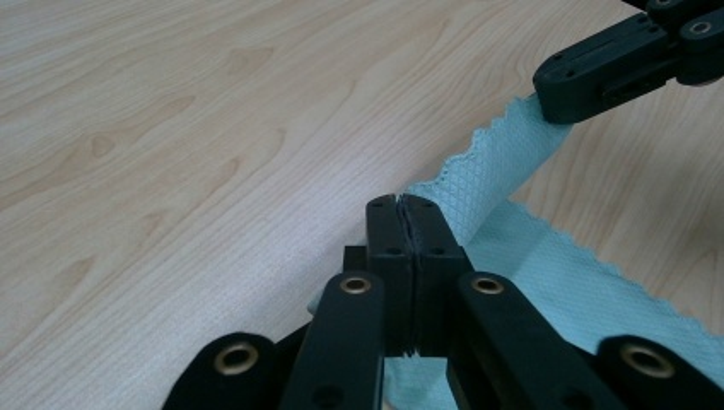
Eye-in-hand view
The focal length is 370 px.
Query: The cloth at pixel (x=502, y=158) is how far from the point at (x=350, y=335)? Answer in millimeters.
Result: Approximately 111 mm
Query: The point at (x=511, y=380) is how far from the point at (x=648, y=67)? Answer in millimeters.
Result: Approximately 129 mm
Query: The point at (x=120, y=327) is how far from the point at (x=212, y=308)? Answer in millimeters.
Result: Approximately 37 mm
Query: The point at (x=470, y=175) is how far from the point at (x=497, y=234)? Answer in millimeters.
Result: Approximately 72 mm
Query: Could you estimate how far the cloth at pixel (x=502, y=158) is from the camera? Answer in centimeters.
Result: Approximately 14.5 cm
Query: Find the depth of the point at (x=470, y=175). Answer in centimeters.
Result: Approximately 13.8 cm
